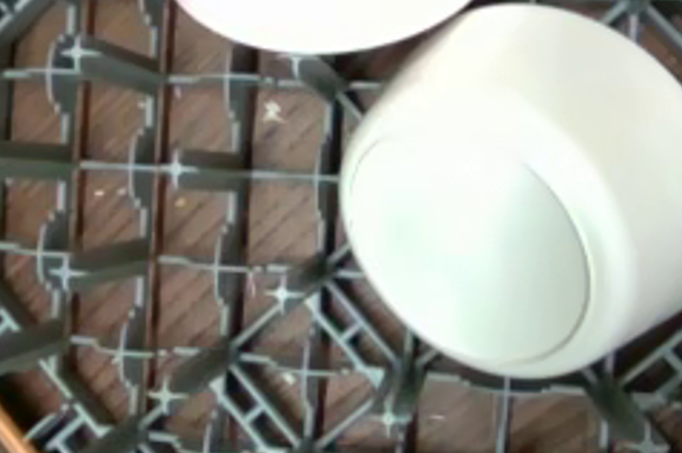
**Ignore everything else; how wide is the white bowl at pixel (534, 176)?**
10.6 centimetres.

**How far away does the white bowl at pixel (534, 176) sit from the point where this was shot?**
24.8 centimetres.

